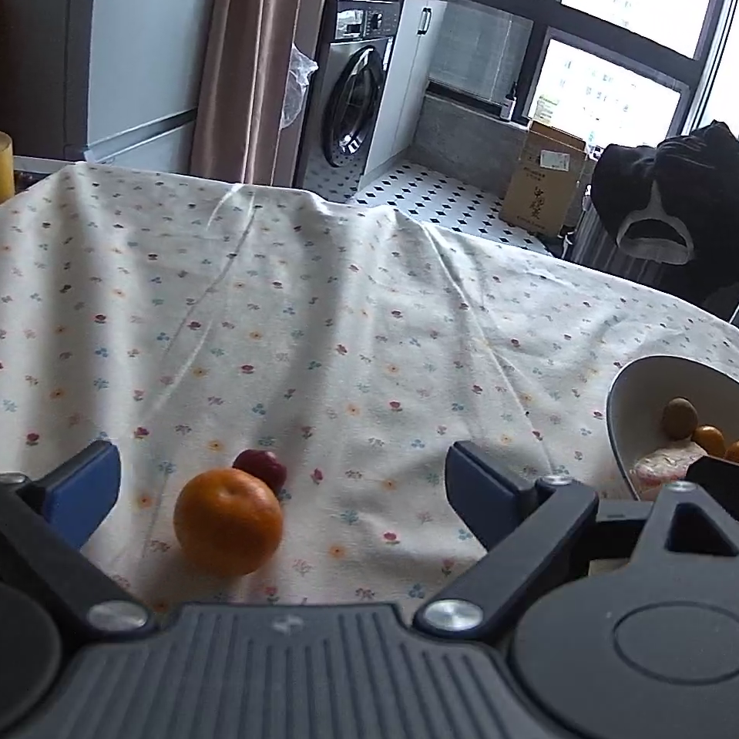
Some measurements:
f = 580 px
What width must the gripper clear to close on the orange tangerine, in centimeters? Round it. -> 4
How far off is the orange tangerine from whoever took this picture, in centimeters? Round it. -> 20
